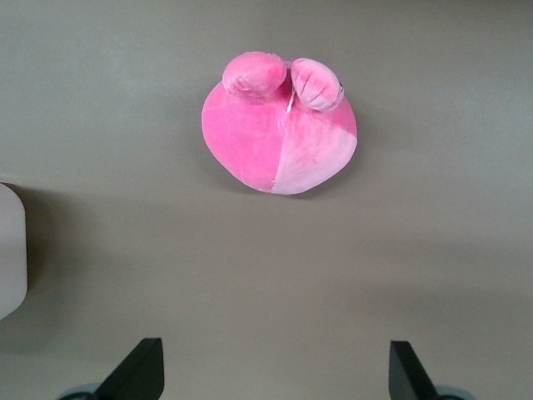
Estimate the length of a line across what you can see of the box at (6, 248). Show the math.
Real size: about 17.6 cm
Edges: (6, 186), (6, 315)
Size in pixels = 315 - 186 = 129 px
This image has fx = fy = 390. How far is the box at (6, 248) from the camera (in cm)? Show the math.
Distance = focal length * real size / size in pixels = 390 * 17.6 / 129 = 53.2 cm
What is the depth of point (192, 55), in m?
0.52
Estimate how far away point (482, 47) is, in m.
0.52
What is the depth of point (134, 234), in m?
0.56
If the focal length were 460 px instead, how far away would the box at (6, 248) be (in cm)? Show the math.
Distance = focal length * real size / size in pixels = 460 * 17.6 / 129 = 62.8 cm
